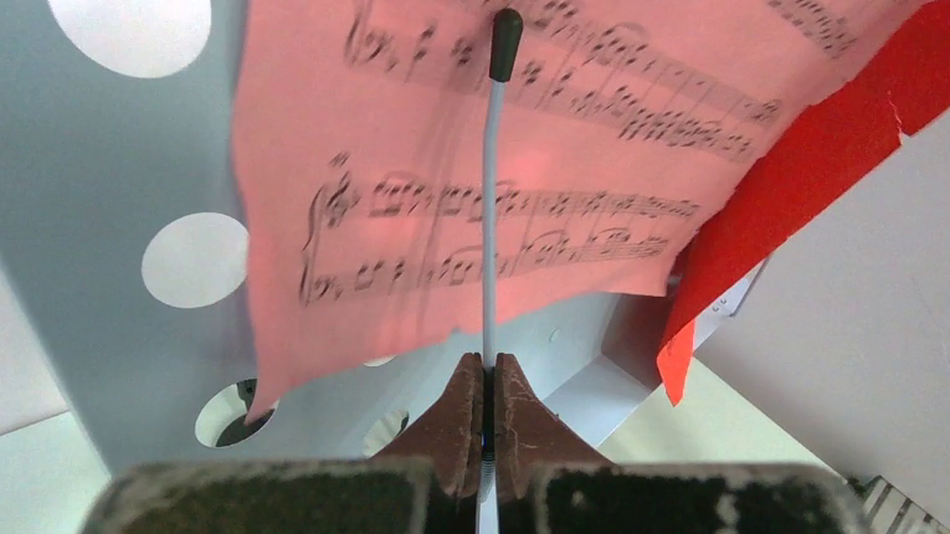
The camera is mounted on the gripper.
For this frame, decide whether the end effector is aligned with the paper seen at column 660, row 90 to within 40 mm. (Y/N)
N

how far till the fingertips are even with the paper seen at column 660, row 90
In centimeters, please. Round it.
7 cm forward.

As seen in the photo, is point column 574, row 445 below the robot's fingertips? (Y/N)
Y.

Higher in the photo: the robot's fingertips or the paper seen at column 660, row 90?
The paper seen at column 660, row 90.

